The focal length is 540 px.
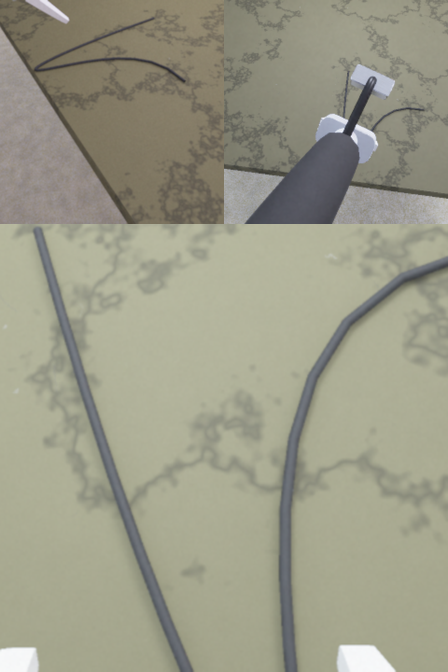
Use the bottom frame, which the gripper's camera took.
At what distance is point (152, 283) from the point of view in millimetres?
273

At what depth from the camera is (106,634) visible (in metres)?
0.222

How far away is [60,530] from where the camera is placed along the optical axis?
0.236m

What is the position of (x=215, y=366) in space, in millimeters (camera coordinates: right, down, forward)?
(-4, -39, 257)

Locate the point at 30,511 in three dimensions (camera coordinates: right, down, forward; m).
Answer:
(-0.088, 0.029, 0.240)

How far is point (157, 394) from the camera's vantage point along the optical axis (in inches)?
10.01

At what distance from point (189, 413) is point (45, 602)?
105 mm

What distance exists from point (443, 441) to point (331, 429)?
0.048 metres

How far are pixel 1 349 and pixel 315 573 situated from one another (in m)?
0.185

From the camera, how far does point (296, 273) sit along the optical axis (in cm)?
27.0

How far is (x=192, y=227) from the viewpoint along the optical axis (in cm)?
28.2

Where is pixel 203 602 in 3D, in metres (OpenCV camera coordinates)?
(-0.009, 0.065, 0.225)

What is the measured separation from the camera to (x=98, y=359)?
0.857 feet

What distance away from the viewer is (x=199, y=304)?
26.8 cm

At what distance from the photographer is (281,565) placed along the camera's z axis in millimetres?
224
